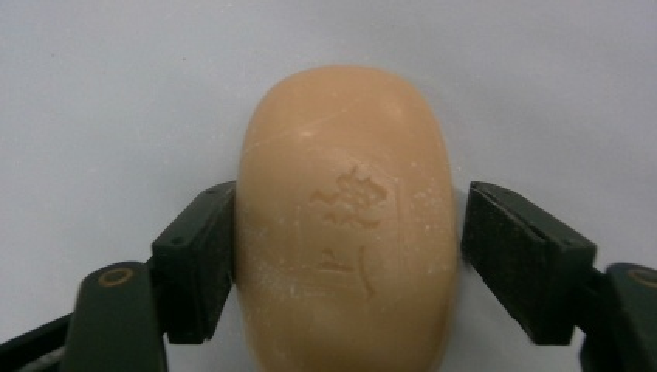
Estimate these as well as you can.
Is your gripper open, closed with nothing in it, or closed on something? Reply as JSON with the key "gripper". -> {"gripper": "closed on something"}
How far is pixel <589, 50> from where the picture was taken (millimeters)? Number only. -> 107
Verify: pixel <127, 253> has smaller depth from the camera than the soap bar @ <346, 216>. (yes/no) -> no
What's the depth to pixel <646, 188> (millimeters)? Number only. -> 104
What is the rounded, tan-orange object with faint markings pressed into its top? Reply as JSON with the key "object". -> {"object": "bar of soap"}
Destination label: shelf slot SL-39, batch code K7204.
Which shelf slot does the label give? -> The label gives shelf slot SL-39.
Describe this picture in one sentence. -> A tan-orange bar of soap with worn embossed markings sits between two black gripper fingers over a plain light grey surface.
